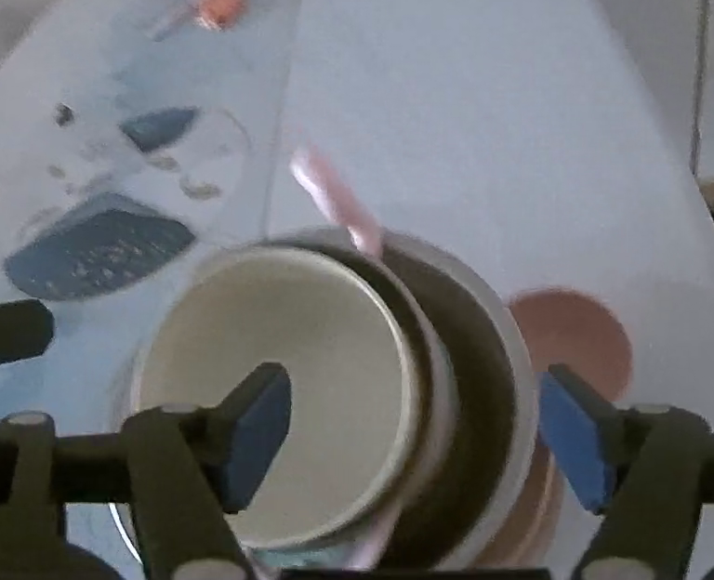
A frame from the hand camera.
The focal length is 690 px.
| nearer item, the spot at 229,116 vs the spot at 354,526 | spot at 354,526 |
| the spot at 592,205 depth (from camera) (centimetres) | 43.2 |
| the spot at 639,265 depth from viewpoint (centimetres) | 39.1 |
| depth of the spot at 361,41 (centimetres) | 65.1 |
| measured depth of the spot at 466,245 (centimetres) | 43.6 |
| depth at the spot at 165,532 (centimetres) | 6.8 |
